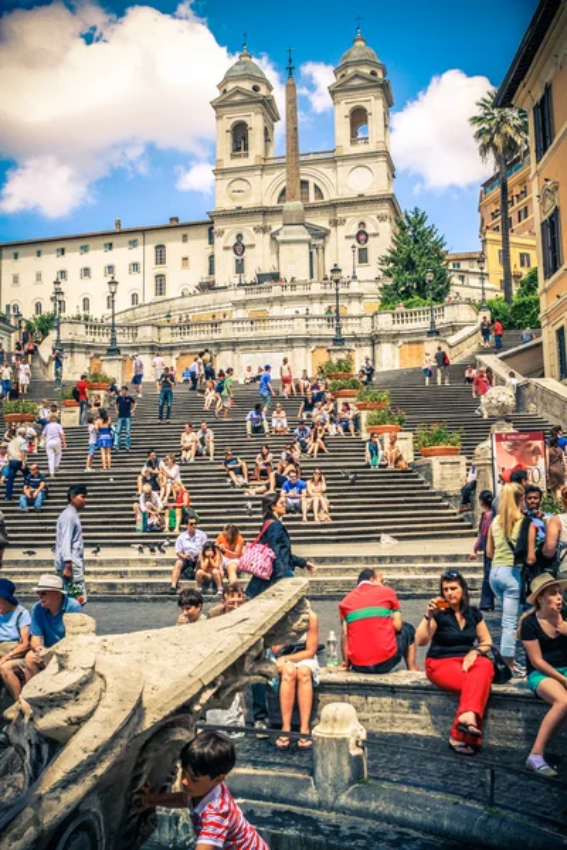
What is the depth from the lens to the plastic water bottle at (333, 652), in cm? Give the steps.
Edges: (332, 630), (332, 670)
Real size across the view ≈ 34.5 cm
Size in pixels = 670 - 630 = 40 px
Focal length ≈ 820 px
Distance = focal length * real size / size in pixels = 820 * 34.5 / 40 = 707.2 cm
